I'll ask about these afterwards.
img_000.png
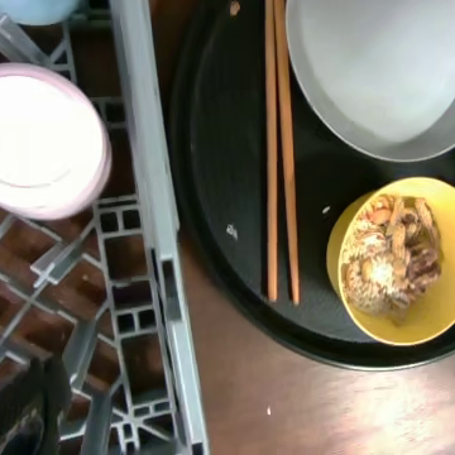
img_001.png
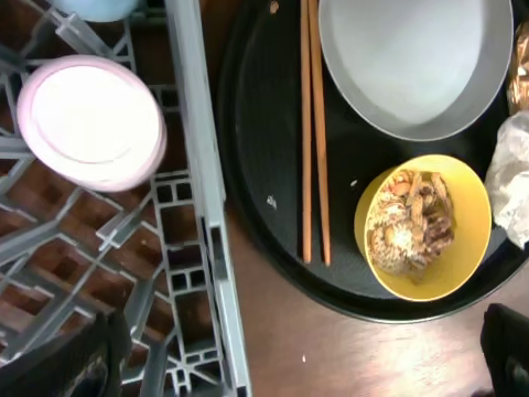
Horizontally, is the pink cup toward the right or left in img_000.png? left
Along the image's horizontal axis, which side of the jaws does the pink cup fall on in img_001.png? left
